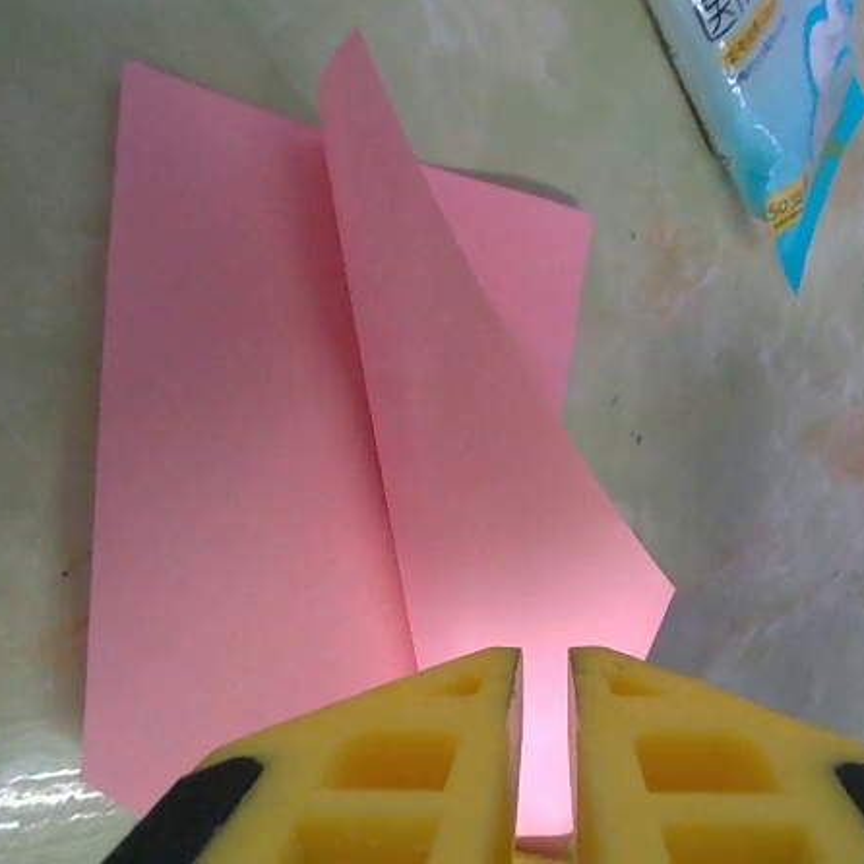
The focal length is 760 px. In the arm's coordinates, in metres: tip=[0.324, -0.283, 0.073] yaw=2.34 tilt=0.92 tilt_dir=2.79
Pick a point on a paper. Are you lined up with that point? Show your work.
Paper: pixel (246, 419)
Going straight down, the gripper lands at: (300, 536)
Offset right in the picture ≈ -0.008 m
Offset up in the picture ≈ 0.022 m
Picture right, in the arm's axes = (cos(yaw), sin(yaw)) = (cos(2.34), sin(2.34)) = (-0.696, 0.718)
Picture up, in the arm's axes = (-sin(yaw), cos(yaw)) = (-0.718, -0.696)
Move = offset right * picture right + offset up * picture up = -0.008 * (-0.696, 0.718) + 0.022 * (-0.718, -0.696) = (-0.010, -0.021) m
Target = tip + move = (0.324, -0.283) + (-0.010, -0.021) = (0.314, -0.304) m
Distance to move = sqrt((-0.010)^2 + (-0.021)^2) = 0.023 m
Lined up (within 0.02 m)? 0.023 >= 0.02, so no
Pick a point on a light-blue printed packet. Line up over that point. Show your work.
Light-blue printed packet: pixel (760, 70)
Going straight down, the gripper lands at: (300, 536)
Offset right in the picture ≈ 0.117 m
Offset up in the picture ≈ 0.095 m
Picture right, in the arm's axes = (cos(yaw), sin(yaw)) = (cos(2.34), sin(2.34)) = (-0.696, 0.718)
Picture up, in the arm's axes = (-sin(yaw), cos(yaw)) = (-0.718, -0.696)
Move = offset right * picture right + offset up * picture up = 0.117 * (-0.696, 0.718) + 0.095 * (-0.718, -0.696) = (-0.150, 0.018) m
Target = tip + move = (0.324, -0.283) + (-0.150, 0.018) = (0.174, -0.265) m
Distance to move = sqrt((-0.150)^2 + 0.018^2) = 0.151 m
Lined up before the move (within 0.02 m)? 0.151 >= 0.02, so no
